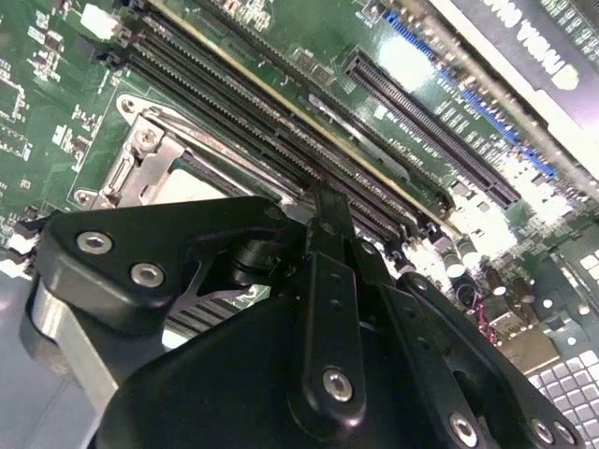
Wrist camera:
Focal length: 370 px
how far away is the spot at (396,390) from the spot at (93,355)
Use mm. 60 millimetres
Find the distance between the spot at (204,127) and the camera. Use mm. 153 millimetres
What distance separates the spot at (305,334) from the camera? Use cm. 7.4 centimetres
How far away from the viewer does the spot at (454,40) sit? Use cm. 6.7 centimetres
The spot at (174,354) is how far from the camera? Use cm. 6.5 centimetres
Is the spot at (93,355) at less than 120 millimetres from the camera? Yes
